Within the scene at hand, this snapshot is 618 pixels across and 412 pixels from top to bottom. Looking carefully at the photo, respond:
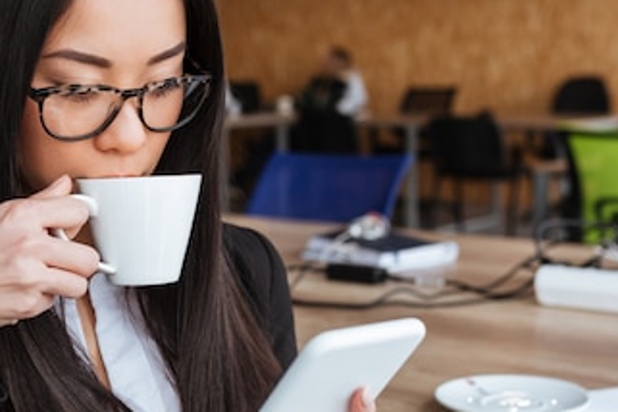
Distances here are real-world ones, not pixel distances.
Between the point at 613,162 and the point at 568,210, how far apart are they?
0.40m

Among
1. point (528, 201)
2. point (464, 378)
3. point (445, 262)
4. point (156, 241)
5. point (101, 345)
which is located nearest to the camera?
point (156, 241)

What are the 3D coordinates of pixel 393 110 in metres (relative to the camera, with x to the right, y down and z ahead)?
(0.81, -0.92, 11.17)

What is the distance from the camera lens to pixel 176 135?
115cm

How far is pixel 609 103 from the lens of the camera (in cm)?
974

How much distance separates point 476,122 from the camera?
777 cm

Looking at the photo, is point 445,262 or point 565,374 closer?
point 565,374

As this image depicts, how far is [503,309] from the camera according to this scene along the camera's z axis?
1.90 metres

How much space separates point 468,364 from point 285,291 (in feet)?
1.29

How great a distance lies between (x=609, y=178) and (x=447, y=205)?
18.4 ft

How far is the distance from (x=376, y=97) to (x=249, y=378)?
10.2 meters

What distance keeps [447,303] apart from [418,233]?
2.11 feet

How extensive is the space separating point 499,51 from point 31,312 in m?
9.93

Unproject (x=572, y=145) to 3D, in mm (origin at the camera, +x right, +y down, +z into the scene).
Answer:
(917, -211, 4082)

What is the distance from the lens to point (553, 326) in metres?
1.77

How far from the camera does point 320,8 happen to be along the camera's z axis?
11544 millimetres

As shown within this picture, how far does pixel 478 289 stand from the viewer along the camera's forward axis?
2040mm

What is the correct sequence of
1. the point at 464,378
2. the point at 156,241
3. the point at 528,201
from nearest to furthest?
the point at 156,241 < the point at 464,378 < the point at 528,201

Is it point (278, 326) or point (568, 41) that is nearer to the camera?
point (278, 326)

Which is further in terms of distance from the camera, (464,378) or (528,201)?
(528,201)

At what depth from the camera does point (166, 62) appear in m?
1.00

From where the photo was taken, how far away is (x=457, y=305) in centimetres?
193

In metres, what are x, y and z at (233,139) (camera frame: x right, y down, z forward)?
(-0.70, -0.62, 10.57)
